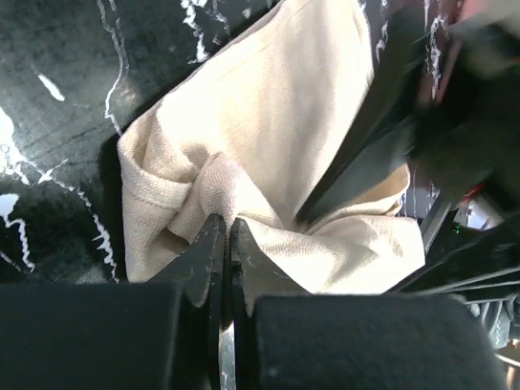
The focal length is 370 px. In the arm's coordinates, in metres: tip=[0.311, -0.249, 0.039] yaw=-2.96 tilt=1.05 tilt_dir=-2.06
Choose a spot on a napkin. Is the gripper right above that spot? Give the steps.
Napkin: pixel (282, 107)
Spot straight below the gripper: (230, 225)
Error right in the image ≈ 0.066 m
Error up in the image ≈ 0.051 m
Image right, in the arm's axes = (cos(yaw), sin(yaw)) = (cos(-2.96), sin(-2.96)) = (-0.984, -0.181)
Image up, in the arm's axes = (-sin(yaw), cos(yaw)) = (0.181, -0.984)
Move = error right × image right + error up × image up = 0.066 × (-0.984, -0.181) + 0.051 × (0.181, -0.984) = (-0.056, -0.062) m
New position = tip + move = (0.311, -0.249) + (-0.056, -0.062) = (0.255, -0.311) m
Distance to move = √((-0.056)² + (-0.062)²) = 0.084 m
Lined up (within 0.02 m)? 0.084 ≥ 0.02, so no
